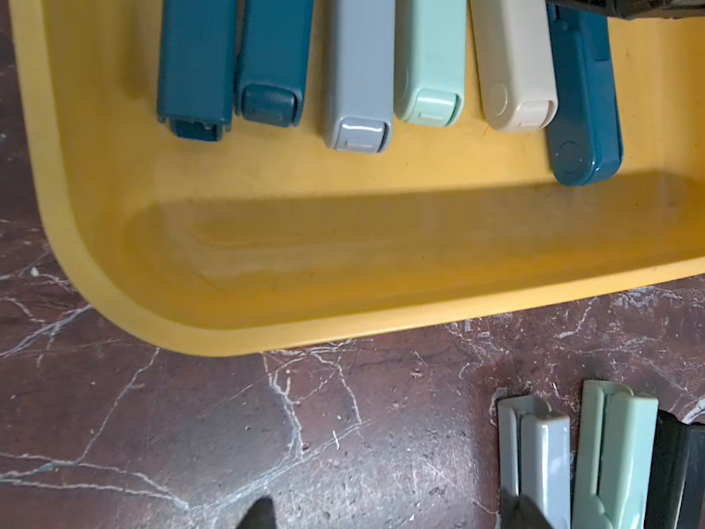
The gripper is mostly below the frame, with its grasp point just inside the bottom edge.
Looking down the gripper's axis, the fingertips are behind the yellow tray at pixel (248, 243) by 13 centimetres.
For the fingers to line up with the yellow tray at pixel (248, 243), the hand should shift 6 centimetres left.
